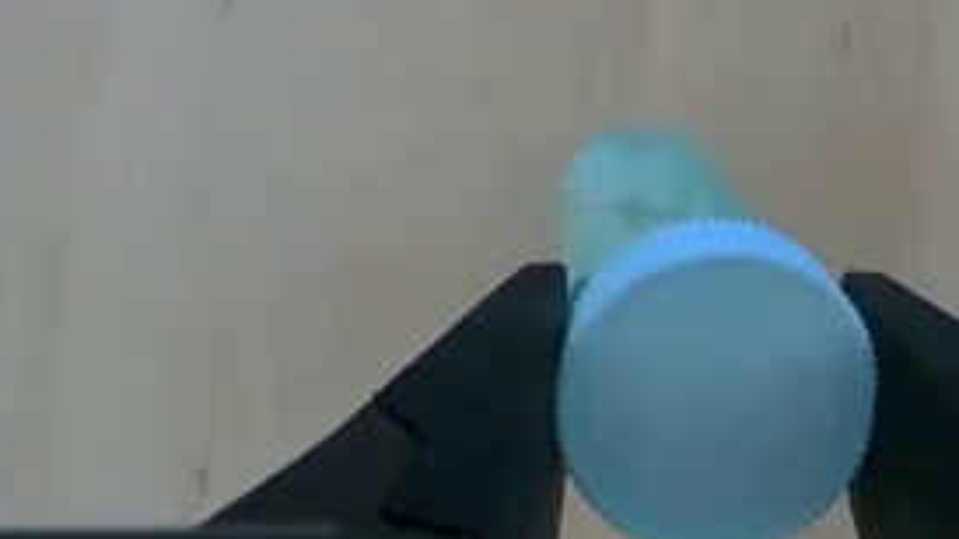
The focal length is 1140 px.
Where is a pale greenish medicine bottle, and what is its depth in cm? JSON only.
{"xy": [698, 376], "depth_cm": 8.8}
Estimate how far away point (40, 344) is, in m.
0.190
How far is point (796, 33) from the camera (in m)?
0.195
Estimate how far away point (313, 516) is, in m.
0.061
